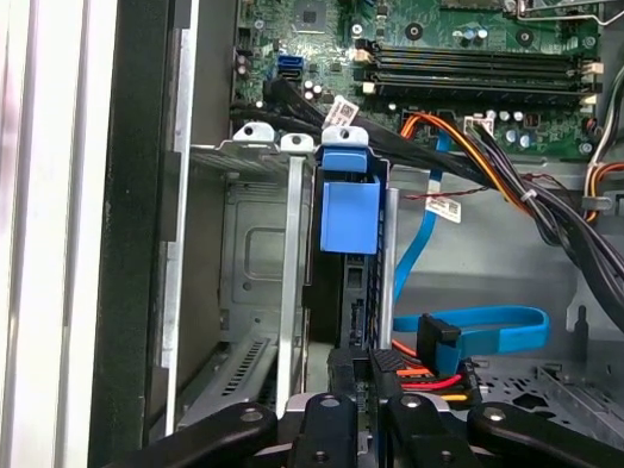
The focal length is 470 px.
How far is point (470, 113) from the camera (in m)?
0.31
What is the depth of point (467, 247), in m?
0.34
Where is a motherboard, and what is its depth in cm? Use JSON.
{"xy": [384, 4], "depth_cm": 32.3}
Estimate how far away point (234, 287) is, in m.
0.33
